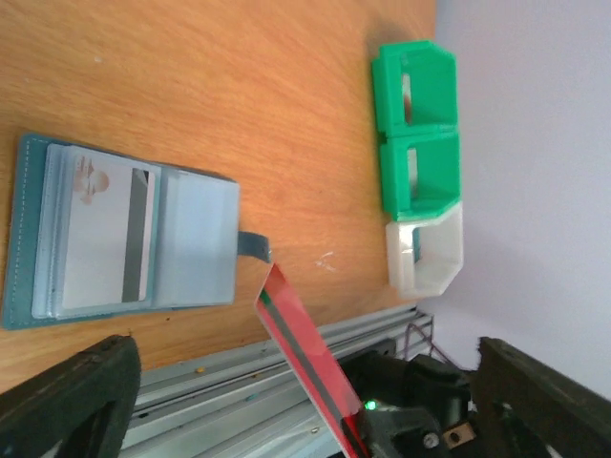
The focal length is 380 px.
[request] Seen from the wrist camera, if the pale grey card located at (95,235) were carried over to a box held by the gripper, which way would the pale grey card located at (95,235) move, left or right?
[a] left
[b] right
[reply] b
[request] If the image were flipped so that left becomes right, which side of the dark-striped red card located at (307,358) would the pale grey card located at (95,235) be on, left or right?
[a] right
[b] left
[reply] a
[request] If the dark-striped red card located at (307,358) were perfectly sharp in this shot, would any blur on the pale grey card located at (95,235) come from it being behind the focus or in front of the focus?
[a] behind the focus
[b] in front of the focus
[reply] a
